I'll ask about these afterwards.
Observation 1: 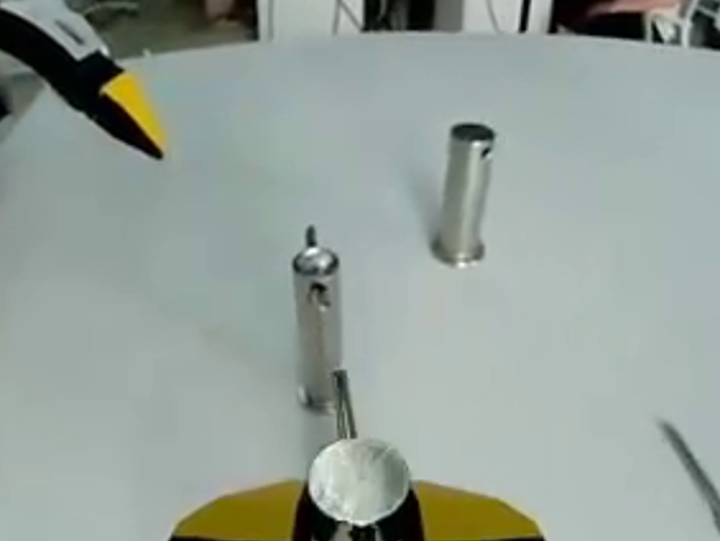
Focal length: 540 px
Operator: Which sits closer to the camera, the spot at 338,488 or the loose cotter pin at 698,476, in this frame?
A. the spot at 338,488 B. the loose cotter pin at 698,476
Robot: A. the spot at 338,488
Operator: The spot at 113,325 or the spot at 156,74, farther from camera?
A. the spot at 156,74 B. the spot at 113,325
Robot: A. the spot at 156,74
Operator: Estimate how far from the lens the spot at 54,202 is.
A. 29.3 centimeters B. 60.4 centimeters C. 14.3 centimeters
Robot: A. 29.3 centimeters
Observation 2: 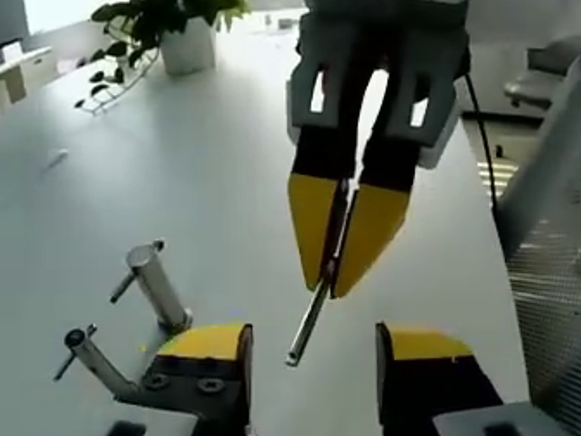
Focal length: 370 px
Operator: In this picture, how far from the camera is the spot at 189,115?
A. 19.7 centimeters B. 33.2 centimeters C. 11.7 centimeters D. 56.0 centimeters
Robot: D. 56.0 centimeters
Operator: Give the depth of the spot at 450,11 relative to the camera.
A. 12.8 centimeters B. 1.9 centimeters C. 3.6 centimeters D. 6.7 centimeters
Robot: A. 12.8 centimeters
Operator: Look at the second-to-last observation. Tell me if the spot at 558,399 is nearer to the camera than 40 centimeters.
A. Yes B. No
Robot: A. Yes
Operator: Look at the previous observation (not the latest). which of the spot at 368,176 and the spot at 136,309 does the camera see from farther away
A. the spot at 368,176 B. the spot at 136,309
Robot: A. the spot at 368,176
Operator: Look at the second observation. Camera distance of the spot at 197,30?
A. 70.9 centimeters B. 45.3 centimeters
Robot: A. 70.9 centimeters
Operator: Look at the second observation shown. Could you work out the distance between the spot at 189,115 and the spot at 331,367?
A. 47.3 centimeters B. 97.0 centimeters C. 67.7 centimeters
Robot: A. 47.3 centimeters
